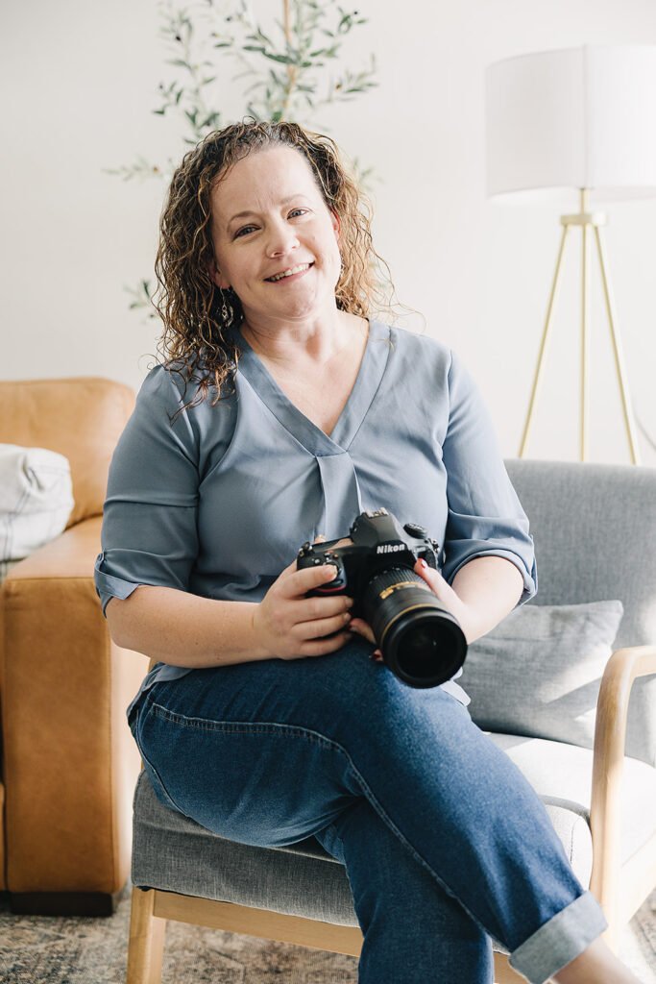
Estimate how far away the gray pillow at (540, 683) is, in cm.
150.0
